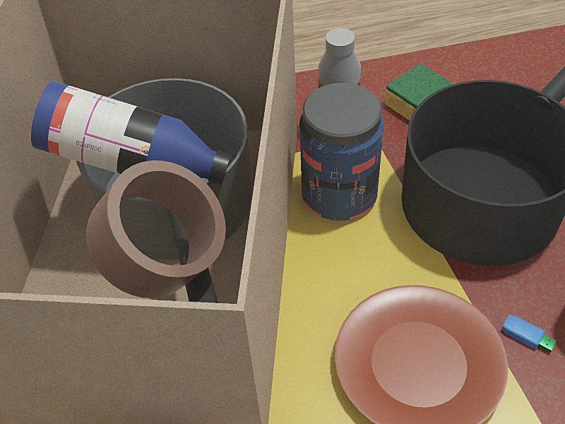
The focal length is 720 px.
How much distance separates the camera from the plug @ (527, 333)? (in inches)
25.6 in
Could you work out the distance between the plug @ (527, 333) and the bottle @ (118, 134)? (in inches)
15.9 in
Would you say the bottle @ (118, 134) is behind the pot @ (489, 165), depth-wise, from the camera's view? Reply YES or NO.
NO
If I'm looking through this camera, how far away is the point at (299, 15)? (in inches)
99.2 in
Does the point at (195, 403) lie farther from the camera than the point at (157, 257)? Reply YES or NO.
NO
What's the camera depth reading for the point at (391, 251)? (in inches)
28.5 in
